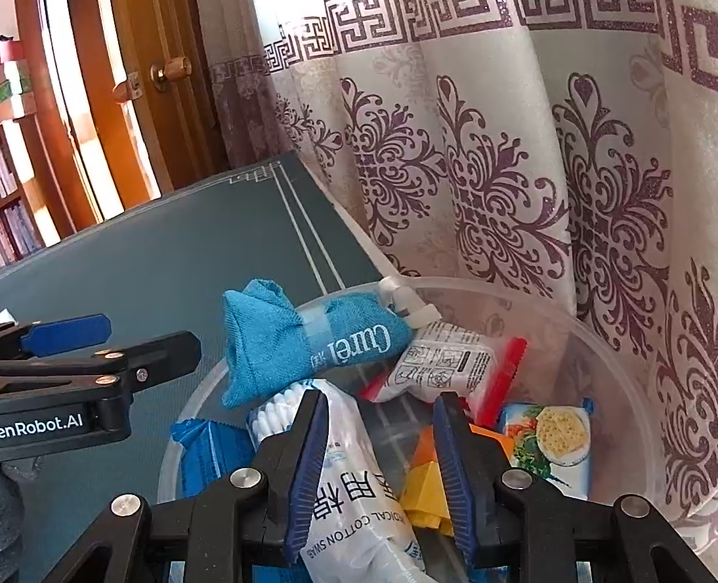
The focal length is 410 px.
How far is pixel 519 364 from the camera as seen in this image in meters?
0.203

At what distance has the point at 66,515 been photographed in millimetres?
174

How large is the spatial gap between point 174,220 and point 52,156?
1.294 metres

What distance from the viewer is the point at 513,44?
12.9 cm

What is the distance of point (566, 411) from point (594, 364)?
3.3 centimetres

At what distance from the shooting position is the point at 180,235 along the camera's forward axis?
1.537ft

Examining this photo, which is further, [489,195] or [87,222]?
[87,222]

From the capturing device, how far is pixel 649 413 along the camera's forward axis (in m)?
0.136

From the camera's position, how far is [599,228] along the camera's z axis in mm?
165

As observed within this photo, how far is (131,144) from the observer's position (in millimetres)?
2182

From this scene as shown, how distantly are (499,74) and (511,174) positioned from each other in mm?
48

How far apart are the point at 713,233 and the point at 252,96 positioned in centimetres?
106.0

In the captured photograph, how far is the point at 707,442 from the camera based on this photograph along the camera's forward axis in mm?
85

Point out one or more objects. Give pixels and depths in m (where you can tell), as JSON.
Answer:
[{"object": "blue cloth", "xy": [270, 339], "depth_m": 0.190}, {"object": "cotton swab bag", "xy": [361, 526], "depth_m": 0.119}, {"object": "clear tub", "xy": [627, 408]}]

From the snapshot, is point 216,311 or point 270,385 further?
point 216,311

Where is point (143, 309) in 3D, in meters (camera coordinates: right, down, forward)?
(-0.206, 0.016, 0.347)

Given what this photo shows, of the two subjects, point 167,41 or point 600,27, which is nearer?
point 600,27

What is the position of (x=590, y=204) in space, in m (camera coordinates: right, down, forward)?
(0.109, -0.042, 0.166)
